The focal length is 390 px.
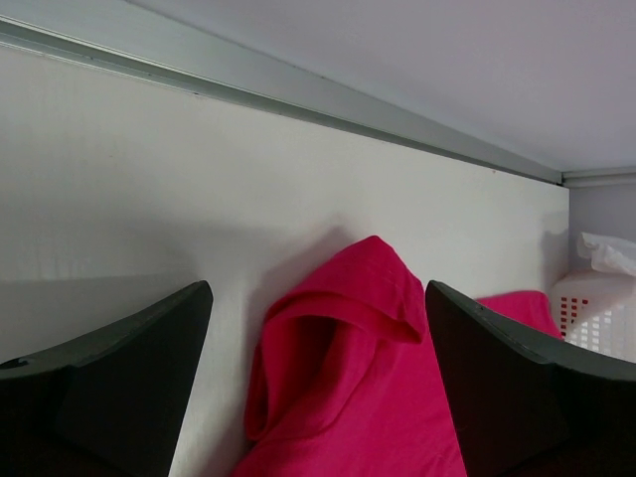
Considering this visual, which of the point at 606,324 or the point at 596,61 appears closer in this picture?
the point at 596,61

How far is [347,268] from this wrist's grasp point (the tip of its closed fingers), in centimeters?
4.2

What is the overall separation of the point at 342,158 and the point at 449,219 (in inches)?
5.57

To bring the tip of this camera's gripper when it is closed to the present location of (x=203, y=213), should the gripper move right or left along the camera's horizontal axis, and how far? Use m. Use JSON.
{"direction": "left", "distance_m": 0.046}

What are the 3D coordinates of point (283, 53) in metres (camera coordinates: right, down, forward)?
(-0.018, -0.095, 0.192)

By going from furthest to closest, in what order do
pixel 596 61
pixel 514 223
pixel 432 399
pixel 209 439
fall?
pixel 514 223
pixel 432 399
pixel 596 61
pixel 209 439

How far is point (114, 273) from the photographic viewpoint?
136mm

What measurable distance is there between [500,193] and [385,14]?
298 mm

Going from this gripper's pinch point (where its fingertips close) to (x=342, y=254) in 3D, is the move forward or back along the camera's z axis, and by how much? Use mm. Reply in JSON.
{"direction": "forward", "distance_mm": 51}

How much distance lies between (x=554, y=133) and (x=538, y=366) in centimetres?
40.4

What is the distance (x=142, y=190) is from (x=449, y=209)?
9.86 inches

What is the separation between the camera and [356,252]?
0.199 meters

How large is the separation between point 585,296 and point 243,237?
56.8 centimetres

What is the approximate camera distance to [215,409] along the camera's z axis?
0.166 m

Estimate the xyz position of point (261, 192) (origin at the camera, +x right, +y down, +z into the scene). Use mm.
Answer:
(-27, -24, 181)

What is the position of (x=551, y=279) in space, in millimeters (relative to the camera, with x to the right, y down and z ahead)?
(345, 52, 577)

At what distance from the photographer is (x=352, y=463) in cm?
21.4

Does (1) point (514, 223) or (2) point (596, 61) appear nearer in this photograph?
(2) point (596, 61)

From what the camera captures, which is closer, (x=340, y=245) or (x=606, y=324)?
(x=340, y=245)

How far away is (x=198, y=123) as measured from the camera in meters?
0.158

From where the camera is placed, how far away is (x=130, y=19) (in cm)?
14.2

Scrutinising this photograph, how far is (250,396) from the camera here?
17.4cm

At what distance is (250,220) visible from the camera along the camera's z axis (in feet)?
0.582

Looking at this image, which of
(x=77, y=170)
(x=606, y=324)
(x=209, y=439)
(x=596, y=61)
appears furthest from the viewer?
(x=606, y=324)

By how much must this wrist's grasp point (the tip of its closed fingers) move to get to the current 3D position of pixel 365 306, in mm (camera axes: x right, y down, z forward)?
(22, 11, 30)

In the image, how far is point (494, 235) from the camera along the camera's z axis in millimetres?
401

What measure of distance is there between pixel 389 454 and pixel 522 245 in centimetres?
32.5
